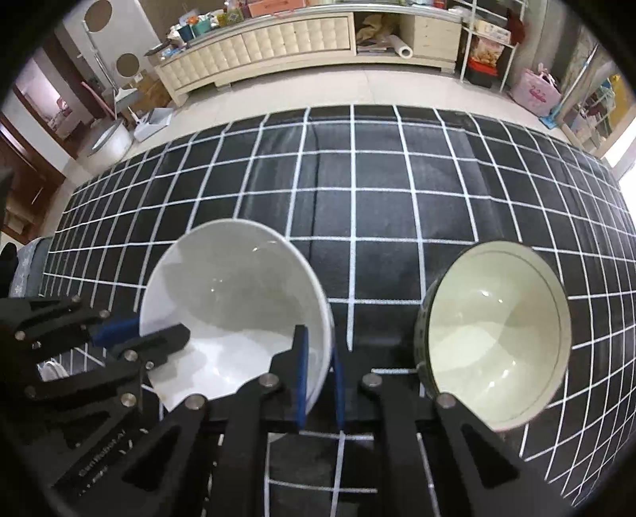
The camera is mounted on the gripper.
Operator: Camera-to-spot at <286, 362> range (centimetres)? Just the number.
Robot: 8.9
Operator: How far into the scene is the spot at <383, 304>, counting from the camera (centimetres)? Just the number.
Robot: 16.1
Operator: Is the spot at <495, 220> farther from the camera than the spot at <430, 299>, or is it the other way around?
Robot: spot at <495, 220>
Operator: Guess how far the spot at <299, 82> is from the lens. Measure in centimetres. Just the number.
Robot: 98.8
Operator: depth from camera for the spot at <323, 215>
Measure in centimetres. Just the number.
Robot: 19.0
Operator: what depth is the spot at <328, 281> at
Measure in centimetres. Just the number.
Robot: 17.2
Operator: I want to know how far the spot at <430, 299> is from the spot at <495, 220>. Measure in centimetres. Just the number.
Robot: 13.3
